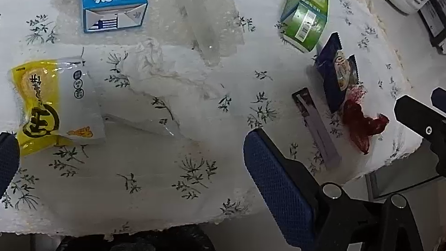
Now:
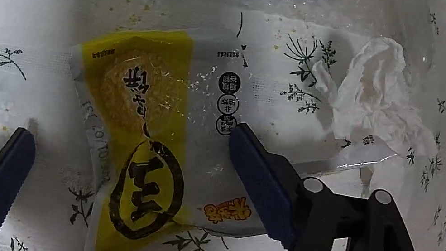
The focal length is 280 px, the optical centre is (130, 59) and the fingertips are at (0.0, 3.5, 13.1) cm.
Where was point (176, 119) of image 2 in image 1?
[54, 92]
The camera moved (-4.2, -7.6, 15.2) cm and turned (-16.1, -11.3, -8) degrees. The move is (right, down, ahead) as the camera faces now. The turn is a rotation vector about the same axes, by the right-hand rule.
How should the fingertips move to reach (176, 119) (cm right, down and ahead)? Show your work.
In image 1: (54, 92)
Lens distortion: small
Without the rotation = (54, 92) rotated by (16.1, 11.3, 8) degrees = (112, 6)
Disparity in y = 6 − 119 = -113 px
Pixels from centre = 6 − 59 = -53 px
Depth = (focal length × move down − pixels from centre × move ahead) / disparity = (280 × (-7.6) − (-53) × 15.2) / (-113) = (-2128 − (-805.6)) / (-113) = -1322.4 / (-113) = 11.7 cm
Right of the camera = (x − centre x) × depth / focal length = (176 − 130) × 11.7 / 280 = 1.9 cm
Down from the camera = (y − centre y) × depth / focal length = (119 − 59) × 11.7 / 280 = 2.5 cm
From the fingertips = (right, down, depth) − fingertips = (1.9, 2.5, 11.7) − (0.0, 3.5, 13.1) = (1.9, -1.0, -1.4) cm
If I closed now, would that point be between the fingertips? maybe
